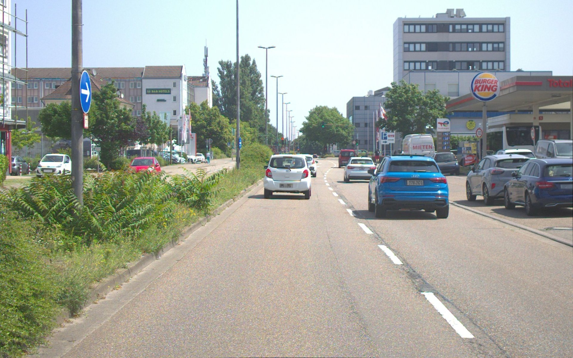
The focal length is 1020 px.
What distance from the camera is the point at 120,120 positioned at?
259 ft

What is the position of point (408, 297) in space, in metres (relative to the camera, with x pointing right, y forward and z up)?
(1.40, 11.57, -1.37)

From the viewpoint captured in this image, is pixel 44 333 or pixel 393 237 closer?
pixel 44 333

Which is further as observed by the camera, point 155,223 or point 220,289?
point 155,223

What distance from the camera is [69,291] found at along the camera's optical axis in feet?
28.1

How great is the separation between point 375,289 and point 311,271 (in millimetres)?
1853

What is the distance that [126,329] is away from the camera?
9.16 m

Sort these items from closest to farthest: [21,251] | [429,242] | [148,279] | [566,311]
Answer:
[21,251]
[566,311]
[148,279]
[429,242]

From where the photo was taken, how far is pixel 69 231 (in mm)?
13882

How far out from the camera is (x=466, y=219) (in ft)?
84.2

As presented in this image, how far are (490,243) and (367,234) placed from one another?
2.67 metres

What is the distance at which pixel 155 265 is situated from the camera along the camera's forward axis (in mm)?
14131

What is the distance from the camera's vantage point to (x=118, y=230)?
13952mm

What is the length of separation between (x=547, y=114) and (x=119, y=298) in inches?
2745

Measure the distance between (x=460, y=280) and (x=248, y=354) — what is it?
5.73 metres

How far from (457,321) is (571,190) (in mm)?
16423

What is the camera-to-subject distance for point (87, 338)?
28.5ft

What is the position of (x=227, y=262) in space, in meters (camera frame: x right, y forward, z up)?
(-0.83, 14.92, -1.27)

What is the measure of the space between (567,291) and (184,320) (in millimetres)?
4975

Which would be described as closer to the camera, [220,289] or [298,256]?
[220,289]

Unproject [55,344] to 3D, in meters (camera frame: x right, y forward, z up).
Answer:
(-1.82, 8.13, -1.33)

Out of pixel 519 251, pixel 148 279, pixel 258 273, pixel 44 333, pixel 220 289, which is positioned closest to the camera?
pixel 44 333

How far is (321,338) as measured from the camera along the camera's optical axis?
8926 mm
